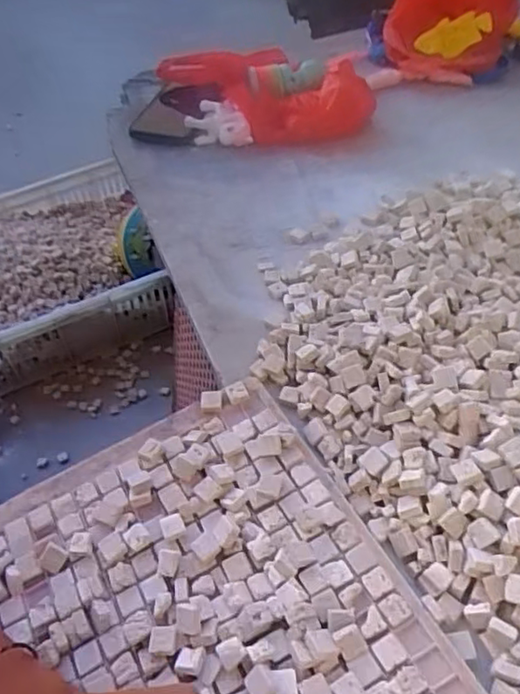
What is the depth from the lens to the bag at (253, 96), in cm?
77.5
